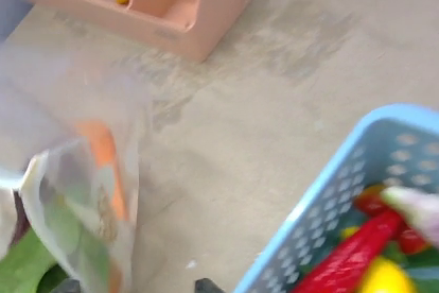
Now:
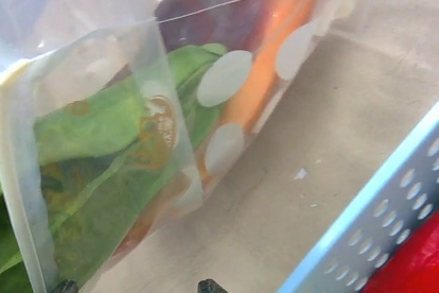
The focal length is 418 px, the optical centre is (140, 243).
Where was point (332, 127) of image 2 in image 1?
[213, 229]
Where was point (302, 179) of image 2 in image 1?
[193, 269]
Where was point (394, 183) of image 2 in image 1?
[260, 277]
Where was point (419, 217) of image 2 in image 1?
out of view
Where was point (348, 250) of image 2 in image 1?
out of view
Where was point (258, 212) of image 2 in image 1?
out of view
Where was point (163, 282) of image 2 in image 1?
out of view
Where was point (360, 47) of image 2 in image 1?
[229, 172]
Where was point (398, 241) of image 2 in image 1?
out of view
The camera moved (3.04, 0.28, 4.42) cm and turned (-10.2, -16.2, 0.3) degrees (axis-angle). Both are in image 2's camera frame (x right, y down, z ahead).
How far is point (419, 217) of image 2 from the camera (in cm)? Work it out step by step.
Match in image 1: out of view, so can't triangulate
Depth ≈ 19.6 cm
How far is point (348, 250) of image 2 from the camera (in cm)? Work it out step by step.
Match in image 1: out of view, so can't triangulate
Depth ≈ 17.3 cm
